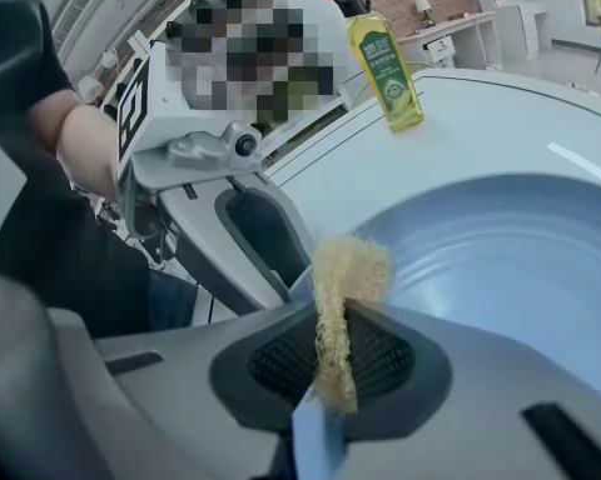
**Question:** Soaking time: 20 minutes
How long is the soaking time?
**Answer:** 20 minutes.

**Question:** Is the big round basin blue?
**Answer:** Yes, it's blue.

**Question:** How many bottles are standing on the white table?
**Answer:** There is one bottle on the table.

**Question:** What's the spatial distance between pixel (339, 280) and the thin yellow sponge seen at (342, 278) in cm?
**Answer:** 0.2 cm

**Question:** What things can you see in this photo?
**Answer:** I can see a bottle of yellow liquid, a blue basin, a tan fibrous scrubber, grey gripper parts, a white table and a person's arm.

